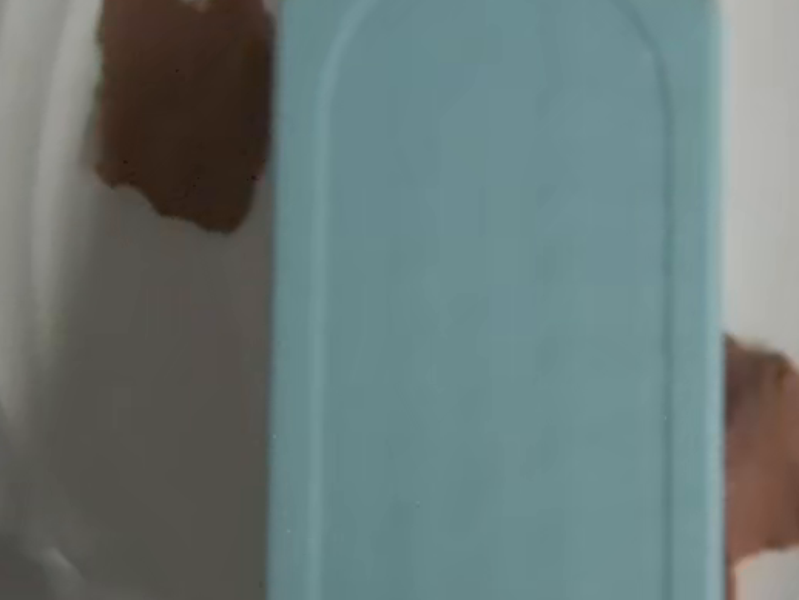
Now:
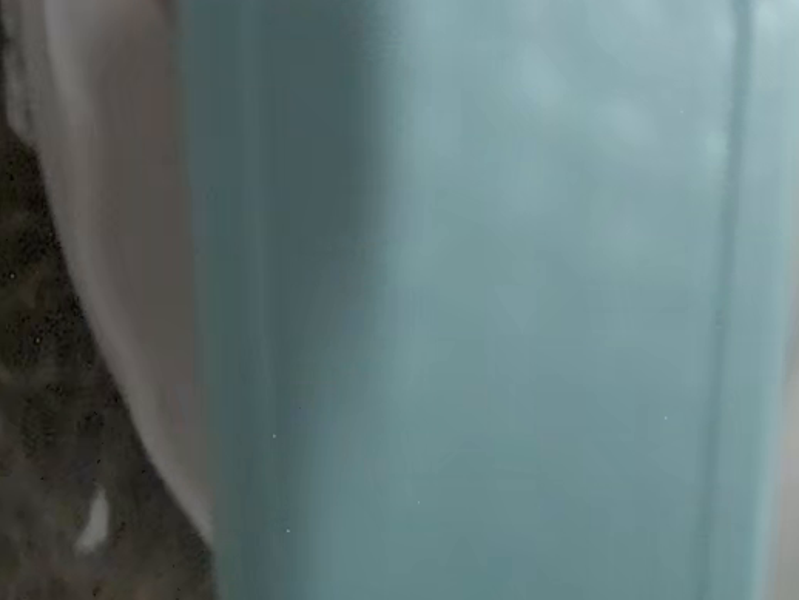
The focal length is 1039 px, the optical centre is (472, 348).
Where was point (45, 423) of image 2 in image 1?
out of view
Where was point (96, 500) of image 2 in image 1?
out of view
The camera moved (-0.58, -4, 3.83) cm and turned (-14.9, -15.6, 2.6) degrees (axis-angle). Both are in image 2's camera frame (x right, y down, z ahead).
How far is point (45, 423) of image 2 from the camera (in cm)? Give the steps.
Same point in image 1: out of view, so can't triangulate
Estimated depth ≈ 12.9 cm
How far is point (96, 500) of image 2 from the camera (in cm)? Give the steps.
Same point in image 1: out of view, so can't triangulate
Estimated depth ≈ 14.0 cm
